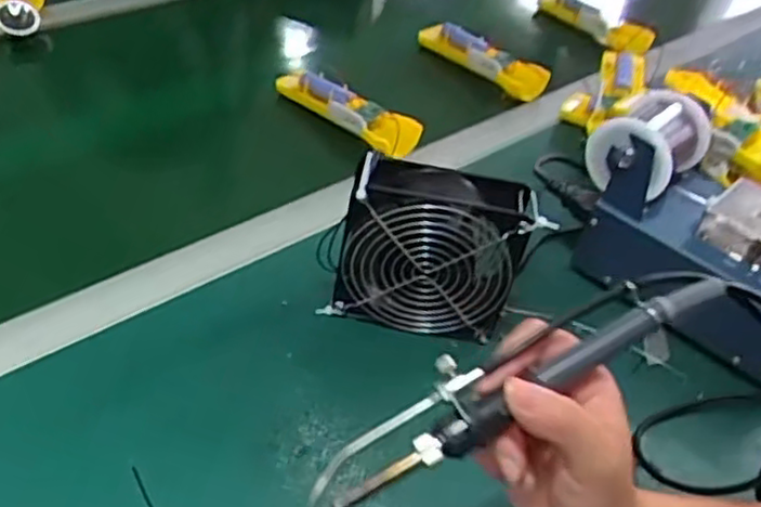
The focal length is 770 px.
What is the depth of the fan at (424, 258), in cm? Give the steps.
Edges: (353, 180), (559, 226)
Physical size ≈ 15.0 cm
Size in the image = sqrt((559 - 353)^2 + (226 - 180)^2) = 211 px
Distance = focal length * physical size / size in the image = 770 * 15.0 / 211 = 54.7 cm
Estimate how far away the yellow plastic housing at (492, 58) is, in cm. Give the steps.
Edges: (419, 30), (545, 91)
Physical size ≈ 15.7 cm
Size in the image = sqrt((545 - 419)^2 + (91 - 30)^2) = 140 px
Distance = focal length * physical size / size in the image = 770 * 15.7 / 140 = 86.3 cm
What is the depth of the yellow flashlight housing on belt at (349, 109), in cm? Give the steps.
Edges: (275, 78), (417, 145)
Physical size ≈ 15.7 cm
Size in the image = sqrt((417 - 275)^2 + (145 - 78)^2) = 157 px
Distance = focal length * physical size / size in the image = 770 * 15.7 / 157 = 77.0 cm
